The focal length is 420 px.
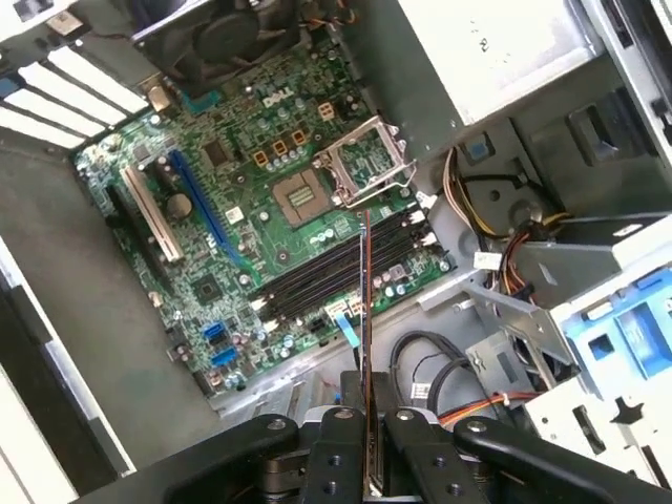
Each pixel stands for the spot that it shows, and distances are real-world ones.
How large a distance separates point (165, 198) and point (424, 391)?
0.284 m

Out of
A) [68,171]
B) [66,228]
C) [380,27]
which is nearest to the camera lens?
[380,27]

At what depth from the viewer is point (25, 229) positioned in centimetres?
26.5

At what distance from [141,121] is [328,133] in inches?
6.31

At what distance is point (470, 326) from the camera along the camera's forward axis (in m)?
0.379

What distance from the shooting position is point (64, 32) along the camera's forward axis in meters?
0.212

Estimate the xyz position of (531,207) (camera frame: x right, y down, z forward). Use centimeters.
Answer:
(17.5, -4.4, 37.0)

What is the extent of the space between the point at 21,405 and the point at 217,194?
207mm

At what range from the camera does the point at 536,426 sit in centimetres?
22.0

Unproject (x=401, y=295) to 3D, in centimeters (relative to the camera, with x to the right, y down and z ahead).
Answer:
(5.6, 3.4, 36.2)

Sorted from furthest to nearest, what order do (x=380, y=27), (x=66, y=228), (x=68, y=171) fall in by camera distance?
1. (x=68, y=171)
2. (x=66, y=228)
3. (x=380, y=27)

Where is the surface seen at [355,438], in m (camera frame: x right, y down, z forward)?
(0.005, 0.045, 0.103)

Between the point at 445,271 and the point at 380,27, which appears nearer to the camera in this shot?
the point at 380,27

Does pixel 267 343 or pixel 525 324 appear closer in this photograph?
pixel 525 324

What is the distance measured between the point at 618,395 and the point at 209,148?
0.333 metres

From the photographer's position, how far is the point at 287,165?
0.355 metres

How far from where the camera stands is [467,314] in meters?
0.379

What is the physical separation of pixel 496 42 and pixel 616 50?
58mm

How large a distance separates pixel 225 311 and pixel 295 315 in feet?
0.203

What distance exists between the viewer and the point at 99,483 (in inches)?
8.21

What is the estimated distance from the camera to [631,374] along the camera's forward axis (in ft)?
0.686

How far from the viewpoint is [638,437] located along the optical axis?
0.706 ft

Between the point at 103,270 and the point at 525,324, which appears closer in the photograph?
the point at 525,324
